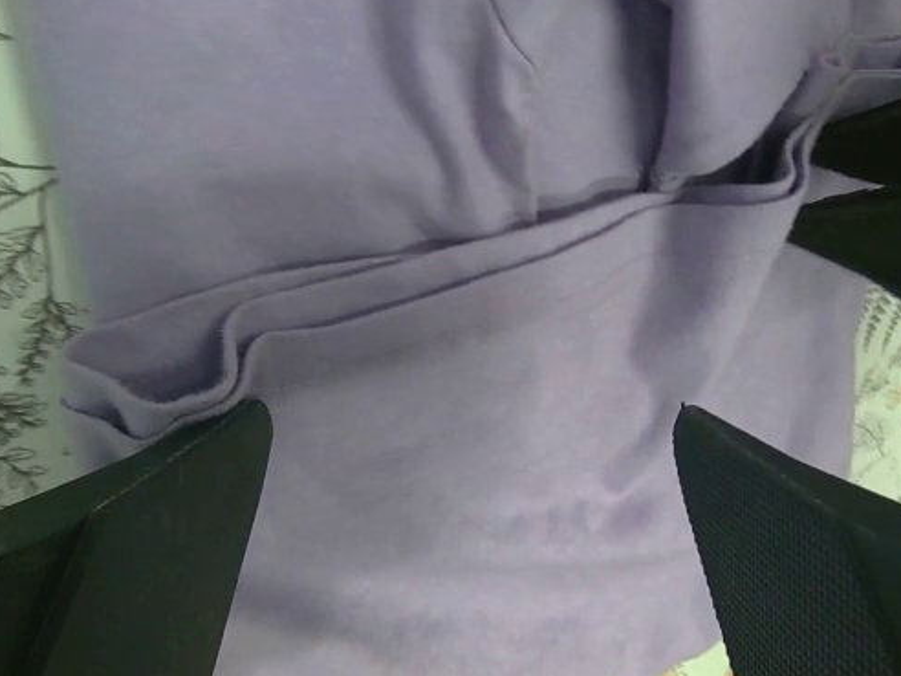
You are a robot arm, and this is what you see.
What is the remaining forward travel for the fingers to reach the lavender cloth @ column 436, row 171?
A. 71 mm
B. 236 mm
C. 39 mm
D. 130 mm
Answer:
C. 39 mm
